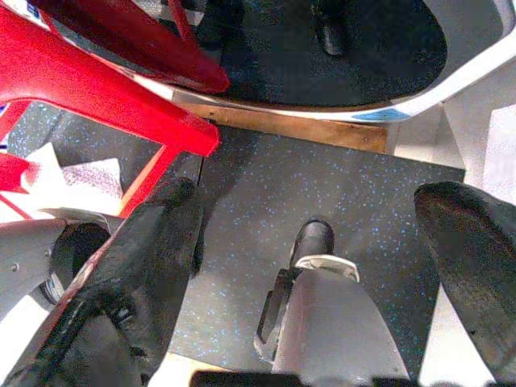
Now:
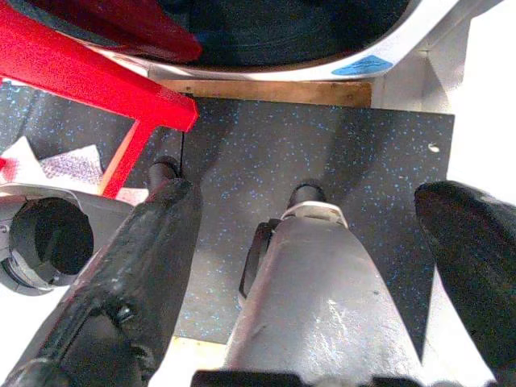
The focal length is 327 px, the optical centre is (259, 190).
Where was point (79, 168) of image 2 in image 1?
[99, 178]
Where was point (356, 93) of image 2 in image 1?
[372, 137]
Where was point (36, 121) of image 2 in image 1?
[64, 130]
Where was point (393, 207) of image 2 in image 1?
[397, 252]
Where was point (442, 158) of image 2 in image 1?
hidden
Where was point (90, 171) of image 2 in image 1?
[109, 183]
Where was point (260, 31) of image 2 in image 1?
[288, 72]
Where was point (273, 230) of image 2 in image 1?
[294, 280]
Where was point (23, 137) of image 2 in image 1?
[49, 143]
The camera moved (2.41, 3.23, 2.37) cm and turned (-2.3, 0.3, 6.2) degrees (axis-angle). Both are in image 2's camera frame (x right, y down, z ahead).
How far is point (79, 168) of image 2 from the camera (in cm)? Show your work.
In image 1: (99, 178)
Lens distortion: small
Corrected for the turn = (99, 178) rotated by (2.3, -0.3, -6.2) degrees = (96, 182)
Disparity in x = 96 - 79 = 17 px
Pixels from centre = 96 - 259 = -163 px
Depth = (focal length · move right - pixels from centre · move ahead) / disparity = (327 · 2.41 - (-163) · 2.37) / 17 = (788.07 - (-386.31)) / 17 = 1174.38 / 17 = 69.1 cm
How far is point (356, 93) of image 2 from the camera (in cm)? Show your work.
In image 1: (372, 137)
Lens distortion: small
Corrected for the turn = (372, 137) rotated by (2.3, -0.3, -6.2) degrees = (364, 112)
Disparity in y = 112 - 93 = 19 px
Pixels from centre = 112 - 190 = -78 px
Depth = (focal length · move down - pixels from centre · move ahead) / disparity = (327 · 3.23 - (-78) · 2.37) / 19 = (1056.21 - (-184.86)) / 19 = 1241.07 / 19 = 65.3 cm
